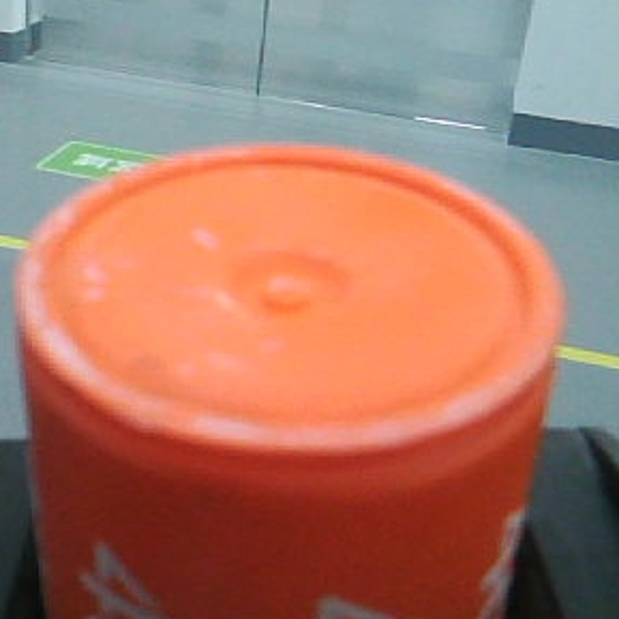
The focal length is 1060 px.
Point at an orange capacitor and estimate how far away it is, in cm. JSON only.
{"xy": [294, 444], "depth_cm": 7.0}
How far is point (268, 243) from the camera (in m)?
0.090
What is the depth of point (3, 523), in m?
0.091
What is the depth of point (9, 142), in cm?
307.2
